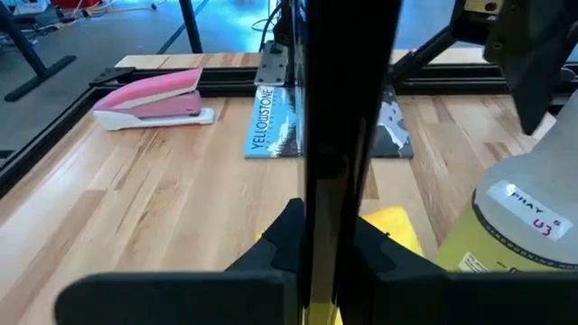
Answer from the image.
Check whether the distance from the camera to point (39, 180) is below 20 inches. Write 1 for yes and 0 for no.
1
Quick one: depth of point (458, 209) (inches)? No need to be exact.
12
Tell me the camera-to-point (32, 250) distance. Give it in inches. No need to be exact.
12
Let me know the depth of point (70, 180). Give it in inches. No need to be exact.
15
